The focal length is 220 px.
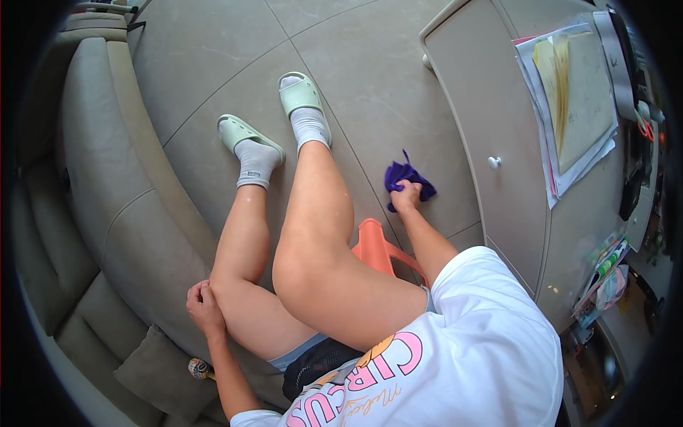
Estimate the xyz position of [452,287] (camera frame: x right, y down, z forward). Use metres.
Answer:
(0.151, 0.115, 0.269)

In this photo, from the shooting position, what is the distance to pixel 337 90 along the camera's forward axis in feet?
1.754

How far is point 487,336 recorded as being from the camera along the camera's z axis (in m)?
0.139

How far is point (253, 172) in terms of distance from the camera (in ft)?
1.662

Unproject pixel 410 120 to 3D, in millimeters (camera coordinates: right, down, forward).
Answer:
(182, -241, 563)

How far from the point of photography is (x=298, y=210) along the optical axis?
288mm

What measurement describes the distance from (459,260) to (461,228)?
422 mm

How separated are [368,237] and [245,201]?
13.94 inches

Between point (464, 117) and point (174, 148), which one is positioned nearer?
point (464, 117)

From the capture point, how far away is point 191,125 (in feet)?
1.859

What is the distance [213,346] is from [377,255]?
1.510 feet

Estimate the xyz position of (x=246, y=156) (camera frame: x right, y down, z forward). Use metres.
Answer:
(-0.251, -0.128, 0.510)

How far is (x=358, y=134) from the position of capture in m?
0.588

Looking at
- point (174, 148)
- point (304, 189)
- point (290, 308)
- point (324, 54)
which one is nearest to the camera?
point (290, 308)

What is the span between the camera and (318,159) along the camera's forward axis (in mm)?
375

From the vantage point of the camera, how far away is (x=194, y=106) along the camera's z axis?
541 millimetres

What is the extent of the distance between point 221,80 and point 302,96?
296 mm

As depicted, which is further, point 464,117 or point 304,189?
point 464,117

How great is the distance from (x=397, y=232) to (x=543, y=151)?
53.8 cm

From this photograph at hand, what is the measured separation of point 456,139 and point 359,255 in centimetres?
44.7

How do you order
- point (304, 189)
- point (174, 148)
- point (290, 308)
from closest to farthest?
point (290, 308) → point (304, 189) → point (174, 148)

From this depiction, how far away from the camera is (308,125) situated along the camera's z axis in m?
0.481
